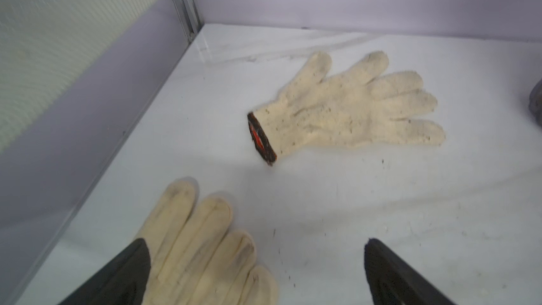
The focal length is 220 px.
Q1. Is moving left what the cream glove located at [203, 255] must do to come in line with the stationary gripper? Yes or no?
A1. no

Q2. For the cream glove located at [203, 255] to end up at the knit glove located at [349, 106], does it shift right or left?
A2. right

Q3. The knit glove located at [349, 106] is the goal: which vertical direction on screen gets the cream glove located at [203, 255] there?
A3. up

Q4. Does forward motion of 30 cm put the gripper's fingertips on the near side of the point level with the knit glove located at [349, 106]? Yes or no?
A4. no

